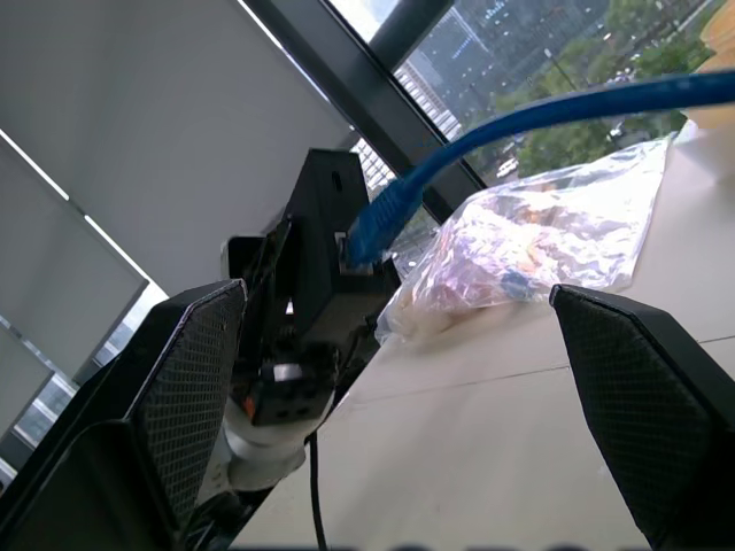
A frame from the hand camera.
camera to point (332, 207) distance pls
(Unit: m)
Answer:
0.148
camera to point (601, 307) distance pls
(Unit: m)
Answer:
0.084
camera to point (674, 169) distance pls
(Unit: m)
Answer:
0.442
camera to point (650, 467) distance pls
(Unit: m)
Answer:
0.069
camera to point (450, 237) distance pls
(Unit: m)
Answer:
0.610
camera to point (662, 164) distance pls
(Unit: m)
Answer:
0.461
